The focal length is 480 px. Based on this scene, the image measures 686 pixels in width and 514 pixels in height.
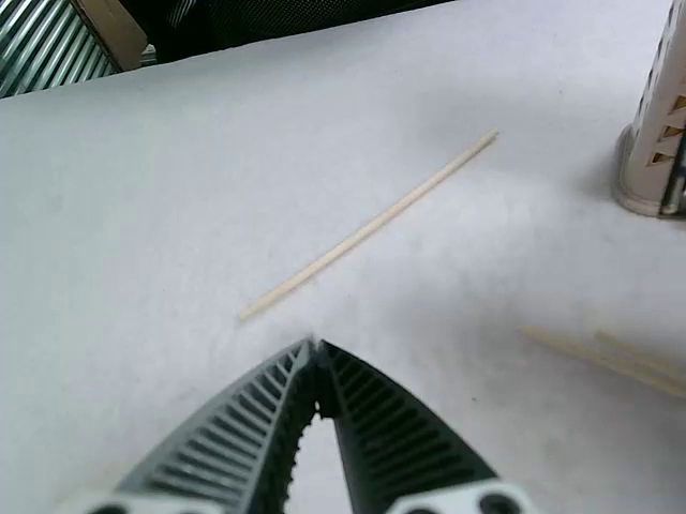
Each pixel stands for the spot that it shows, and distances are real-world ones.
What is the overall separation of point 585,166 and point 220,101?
0.268 meters

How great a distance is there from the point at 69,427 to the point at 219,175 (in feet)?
0.572

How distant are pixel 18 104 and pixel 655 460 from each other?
1.752 ft

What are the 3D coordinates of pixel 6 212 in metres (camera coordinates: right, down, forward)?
(-0.242, -0.032, 0.349)

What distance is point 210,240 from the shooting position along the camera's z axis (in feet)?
0.965

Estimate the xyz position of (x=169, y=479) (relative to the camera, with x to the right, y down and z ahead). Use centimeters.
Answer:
(-2.9, 3.7, 8.1)

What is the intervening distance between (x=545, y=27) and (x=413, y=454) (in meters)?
0.366

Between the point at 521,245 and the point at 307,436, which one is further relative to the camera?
the point at 521,245

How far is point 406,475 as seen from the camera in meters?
0.084

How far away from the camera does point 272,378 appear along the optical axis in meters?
0.115

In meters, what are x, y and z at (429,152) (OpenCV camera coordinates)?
(0.054, -0.065, 0.303)

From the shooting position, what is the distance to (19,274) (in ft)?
1.010

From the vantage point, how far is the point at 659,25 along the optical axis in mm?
334

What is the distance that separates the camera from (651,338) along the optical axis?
0.209m

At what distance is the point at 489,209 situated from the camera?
10.54 inches

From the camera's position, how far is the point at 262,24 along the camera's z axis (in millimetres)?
588

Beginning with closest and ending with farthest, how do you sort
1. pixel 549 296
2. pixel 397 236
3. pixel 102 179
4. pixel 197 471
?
pixel 197 471, pixel 549 296, pixel 397 236, pixel 102 179

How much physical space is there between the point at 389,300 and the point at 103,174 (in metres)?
0.241

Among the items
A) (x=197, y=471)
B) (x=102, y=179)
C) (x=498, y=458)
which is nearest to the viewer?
(x=197, y=471)

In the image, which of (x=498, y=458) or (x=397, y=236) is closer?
(x=498, y=458)

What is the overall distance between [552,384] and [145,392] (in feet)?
0.624

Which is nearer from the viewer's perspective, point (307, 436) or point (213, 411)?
point (213, 411)

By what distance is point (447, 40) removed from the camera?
372 millimetres
